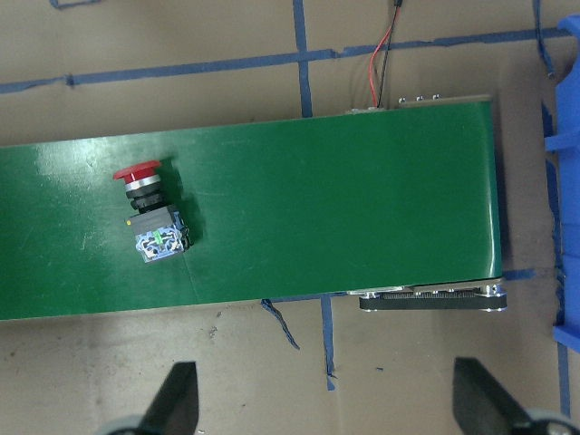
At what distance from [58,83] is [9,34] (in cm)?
7.0

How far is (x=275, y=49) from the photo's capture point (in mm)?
418

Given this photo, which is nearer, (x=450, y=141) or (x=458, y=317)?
(x=450, y=141)

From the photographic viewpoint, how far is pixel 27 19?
0.419 meters

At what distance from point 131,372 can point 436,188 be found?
353mm

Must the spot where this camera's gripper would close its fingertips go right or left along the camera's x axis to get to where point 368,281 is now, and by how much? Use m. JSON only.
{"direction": "right", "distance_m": 0.051}

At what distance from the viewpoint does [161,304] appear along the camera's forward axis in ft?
1.183

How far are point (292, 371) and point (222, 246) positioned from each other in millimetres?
164

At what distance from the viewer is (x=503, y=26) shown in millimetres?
414

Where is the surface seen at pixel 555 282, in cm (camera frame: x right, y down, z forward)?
(26.6, 6.9, 42.5)

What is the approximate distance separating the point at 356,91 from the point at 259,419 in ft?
1.152

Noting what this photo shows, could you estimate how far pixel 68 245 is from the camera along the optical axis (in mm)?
361

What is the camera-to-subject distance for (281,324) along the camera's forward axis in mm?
431

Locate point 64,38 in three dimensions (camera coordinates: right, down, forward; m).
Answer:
(-0.232, -0.178, 0.420)

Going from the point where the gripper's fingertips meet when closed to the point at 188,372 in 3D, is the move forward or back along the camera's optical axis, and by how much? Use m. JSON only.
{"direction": "back", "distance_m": 0.025}

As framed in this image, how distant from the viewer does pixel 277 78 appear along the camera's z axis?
41.9 centimetres

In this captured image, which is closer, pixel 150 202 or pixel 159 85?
pixel 150 202

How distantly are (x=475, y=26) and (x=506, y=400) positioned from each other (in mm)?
400

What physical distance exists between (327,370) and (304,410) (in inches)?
1.90

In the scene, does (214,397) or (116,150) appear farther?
(214,397)

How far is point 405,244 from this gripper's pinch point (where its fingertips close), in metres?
0.217

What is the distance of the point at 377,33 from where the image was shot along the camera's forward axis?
41.6cm

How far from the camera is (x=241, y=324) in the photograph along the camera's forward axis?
0.431 meters

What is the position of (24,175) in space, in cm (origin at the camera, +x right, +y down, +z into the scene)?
(-23.3, -3.4, 35.8)

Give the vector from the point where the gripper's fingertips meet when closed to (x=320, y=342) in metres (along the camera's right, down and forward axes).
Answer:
(0.015, 0.071, 0.272)
